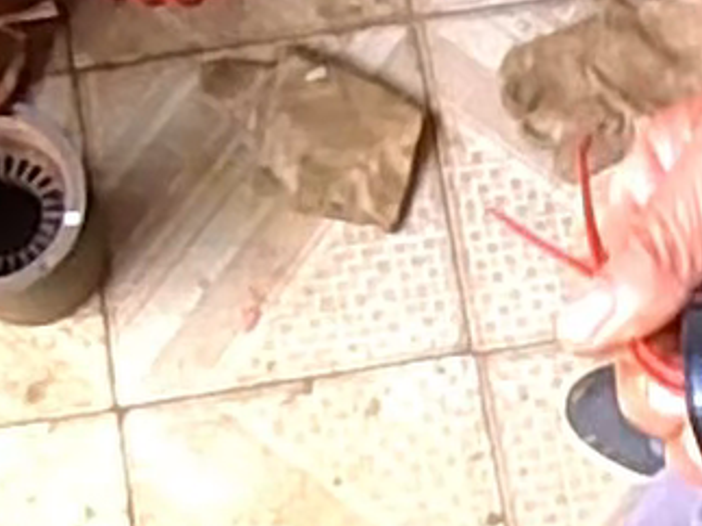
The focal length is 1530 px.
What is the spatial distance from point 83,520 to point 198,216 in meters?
0.277

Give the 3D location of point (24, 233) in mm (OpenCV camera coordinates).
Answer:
(-253, -23, 1183)

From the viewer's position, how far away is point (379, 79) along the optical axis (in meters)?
1.345

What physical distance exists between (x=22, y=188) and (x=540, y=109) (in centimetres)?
44.8

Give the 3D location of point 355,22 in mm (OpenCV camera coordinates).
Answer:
(4, -214, 1362)

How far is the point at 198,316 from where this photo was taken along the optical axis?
4.299ft

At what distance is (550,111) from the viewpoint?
1.330 meters

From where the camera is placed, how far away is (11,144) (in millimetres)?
1188

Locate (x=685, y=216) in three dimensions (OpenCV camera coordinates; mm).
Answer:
(78, -11, 362)

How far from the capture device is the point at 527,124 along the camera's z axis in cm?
133.0

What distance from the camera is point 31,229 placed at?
1193 mm

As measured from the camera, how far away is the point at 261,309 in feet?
4.293

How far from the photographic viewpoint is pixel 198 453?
127.6 cm

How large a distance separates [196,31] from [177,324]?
0.884 feet

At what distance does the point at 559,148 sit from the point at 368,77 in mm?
178

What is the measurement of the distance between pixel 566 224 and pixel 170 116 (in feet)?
1.174

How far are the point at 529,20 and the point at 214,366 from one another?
0.420 meters

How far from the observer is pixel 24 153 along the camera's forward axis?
3.913 feet
